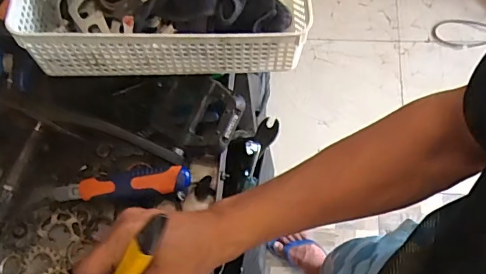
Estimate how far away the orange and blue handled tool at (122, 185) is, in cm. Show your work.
Edges: (53, 197), (192, 177)
True size across the view ≈ 18.1 cm
Size in the image = √((192 − 53)² + (197 − 177)²) = 140 px
Focal length ≈ 450 px
Depth = focal length × true size / size in the image = 450 × 18.1 / 140 = 58.2 cm
